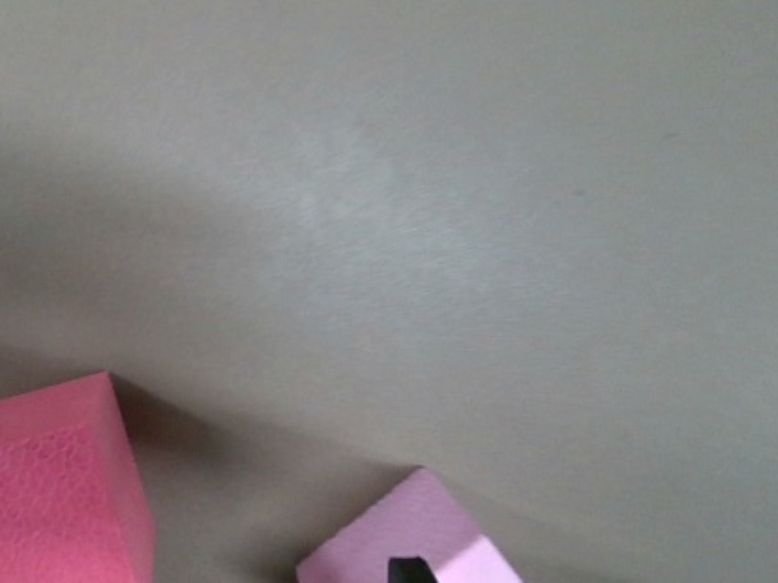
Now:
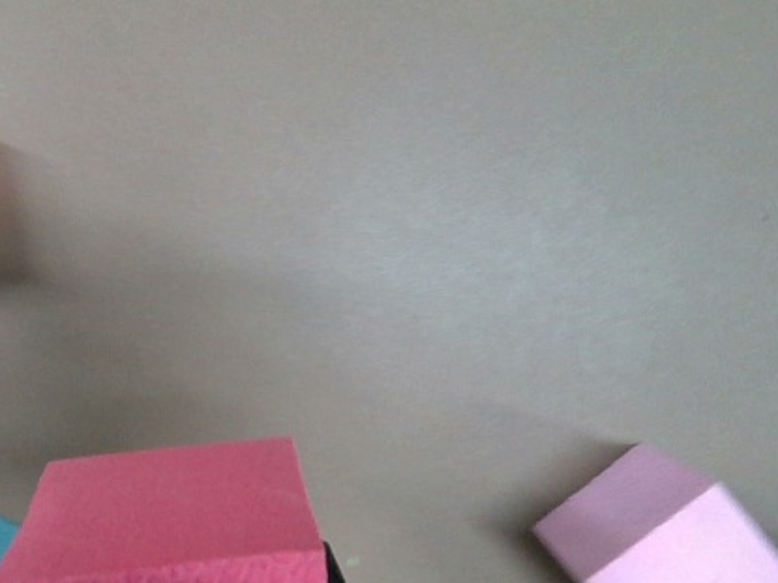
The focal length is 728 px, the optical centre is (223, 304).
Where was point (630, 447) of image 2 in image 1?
[413, 470]
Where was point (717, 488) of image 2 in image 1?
[484, 542]
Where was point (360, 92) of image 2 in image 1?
[76, 3]
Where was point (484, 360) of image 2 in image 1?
[235, 363]
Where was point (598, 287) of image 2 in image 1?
[379, 273]
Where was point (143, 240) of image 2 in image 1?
out of view
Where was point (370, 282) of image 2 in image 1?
[89, 259]
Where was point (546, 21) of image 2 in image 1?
out of view
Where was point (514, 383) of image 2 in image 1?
[272, 392]
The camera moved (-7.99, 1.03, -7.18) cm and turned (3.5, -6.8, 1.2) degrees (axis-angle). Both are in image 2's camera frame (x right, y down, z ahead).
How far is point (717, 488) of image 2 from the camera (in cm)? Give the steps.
Same point in image 1: (484, 542)
Lens distortion: small
With the camera's turn undone = (484, 542) rotated by (-3.5, 6.8, -1.2) degrees = (600, 600)
Parallax in x = 600 - 717 = -117 px
Pixels from centre = 600 - 223 = 377 px
Depth = (focal length × move right - pixels from centre × move ahead) / parallax = (728 × (-7.99) - 377 × (-7.18)) / (-117) = (-5816.72 - (-2706.86)) / (-117) = -3109.86 / (-117) = 26.6 cm
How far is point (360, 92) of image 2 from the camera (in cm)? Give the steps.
Same point in image 1: (76, 3)
Lens distortion: small
With the camera's turn undone = (76, 3) rotated by (-3.5, 6.8, -1.2) degrees = (161, 61)
Parallax in x = 161 - 360 = -199 px
Pixels from centre = 161 - 223 = -62 px
Depth = (focal length × move right - pixels from centre × move ahead) / parallax = (728 × (-7.99) - (-62) × (-7.18)) / (-199) = (-5816.72 - 445.16) / (-199) = -6261.88 / (-199) = 31.5 cm
